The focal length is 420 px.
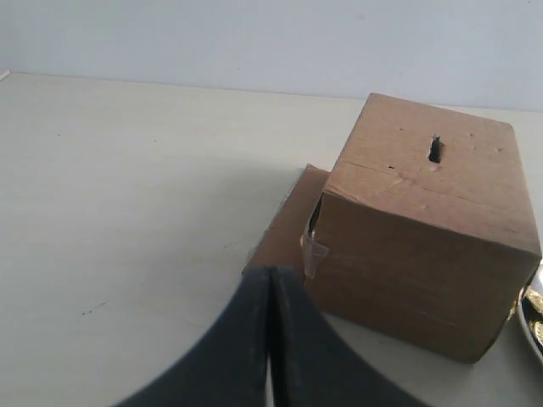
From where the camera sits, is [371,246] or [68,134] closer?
[371,246]

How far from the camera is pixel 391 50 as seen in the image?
620 millimetres

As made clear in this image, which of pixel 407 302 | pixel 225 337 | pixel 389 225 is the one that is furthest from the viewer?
pixel 407 302

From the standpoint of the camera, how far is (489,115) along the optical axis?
0.66 m

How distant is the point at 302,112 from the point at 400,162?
31.6 cm

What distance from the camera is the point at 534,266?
0.800 feet

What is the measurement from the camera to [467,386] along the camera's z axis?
283 mm

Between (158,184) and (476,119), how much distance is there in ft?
1.04

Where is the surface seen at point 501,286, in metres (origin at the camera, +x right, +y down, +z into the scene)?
(0.141, 0.062, 0.257)

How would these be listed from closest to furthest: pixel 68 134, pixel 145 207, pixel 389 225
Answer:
pixel 389 225 → pixel 145 207 → pixel 68 134

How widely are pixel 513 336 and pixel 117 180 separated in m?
0.38

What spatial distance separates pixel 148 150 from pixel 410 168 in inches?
12.11

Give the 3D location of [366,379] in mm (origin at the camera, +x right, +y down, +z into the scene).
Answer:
(15, 31, 66)

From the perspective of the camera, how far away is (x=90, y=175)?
1.448 feet

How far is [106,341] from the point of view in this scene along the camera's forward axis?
28.8 centimetres

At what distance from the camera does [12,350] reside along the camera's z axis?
27.7 centimetres

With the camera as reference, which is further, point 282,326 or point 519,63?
point 519,63

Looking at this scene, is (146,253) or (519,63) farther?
(519,63)

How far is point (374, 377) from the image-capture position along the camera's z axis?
0.220ft

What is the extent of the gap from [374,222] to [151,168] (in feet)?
0.92

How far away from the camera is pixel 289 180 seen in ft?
1.53

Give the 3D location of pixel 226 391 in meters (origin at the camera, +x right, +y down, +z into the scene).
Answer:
(-0.006, 0.030, 0.061)

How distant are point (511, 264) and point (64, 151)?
445mm
